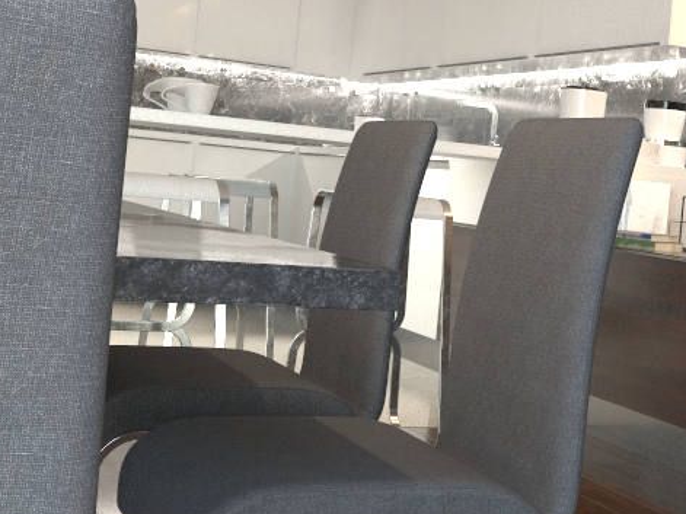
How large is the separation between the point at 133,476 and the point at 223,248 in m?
0.51

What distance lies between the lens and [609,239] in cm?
166

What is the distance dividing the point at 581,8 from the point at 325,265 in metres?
4.42

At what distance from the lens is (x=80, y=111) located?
847mm

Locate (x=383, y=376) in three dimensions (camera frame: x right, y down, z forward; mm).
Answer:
(74, 211, 2321)

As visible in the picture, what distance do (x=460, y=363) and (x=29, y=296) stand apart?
1.16 meters

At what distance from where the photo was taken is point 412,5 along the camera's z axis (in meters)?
7.27

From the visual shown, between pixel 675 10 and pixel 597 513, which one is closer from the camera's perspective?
pixel 597 513

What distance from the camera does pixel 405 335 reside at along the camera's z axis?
6235 mm

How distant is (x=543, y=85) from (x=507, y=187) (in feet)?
15.1

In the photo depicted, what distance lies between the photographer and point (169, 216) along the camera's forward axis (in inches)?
82.4

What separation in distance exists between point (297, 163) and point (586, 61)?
257 cm

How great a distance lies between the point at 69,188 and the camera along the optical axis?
33.9 inches

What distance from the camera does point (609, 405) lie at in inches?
175

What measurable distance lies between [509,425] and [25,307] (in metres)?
1.04

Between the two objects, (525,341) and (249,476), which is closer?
(249,476)

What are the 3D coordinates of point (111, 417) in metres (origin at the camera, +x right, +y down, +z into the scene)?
(-0.36, 0.25, 2.16)

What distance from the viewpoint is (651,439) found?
4.19m

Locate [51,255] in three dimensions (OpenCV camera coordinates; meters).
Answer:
(-0.18, 0.00, 0.87)

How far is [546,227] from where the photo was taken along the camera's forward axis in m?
1.78

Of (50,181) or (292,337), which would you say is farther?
(292,337)

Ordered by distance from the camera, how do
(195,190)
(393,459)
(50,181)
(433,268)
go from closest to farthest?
(50,181)
(393,459)
(195,190)
(433,268)

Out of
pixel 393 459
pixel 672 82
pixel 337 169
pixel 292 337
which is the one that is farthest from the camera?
pixel 337 169
